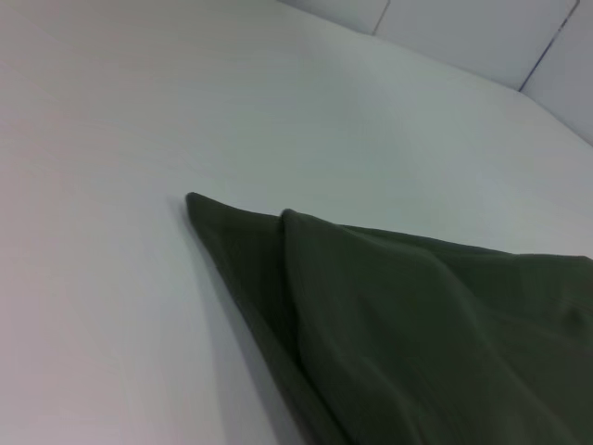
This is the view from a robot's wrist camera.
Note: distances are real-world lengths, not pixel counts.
how far pixel (386,367) from pixel (400,362)
Roughly is fine.
Answer: 1 cm
Which is the closer of the two, pixel (566,158) or pixel (573,46)?
Answer: pixel (566,158)
Between pixel (154,19) and pixel (573,46), what's the distance? Roughly is fine.
Answer: 85 cm
Given pixel (154,19) and pixel (188,335), return the one closer to the camera.
Answer: pixel (188,335)
Pixel (566,158) and pixel (188,335): distance? Roughly is fine.
Answer: 76 cm
Estimate the distance between the camera and pixel (444,152). Roughly is fine.
Answer: 62 cm
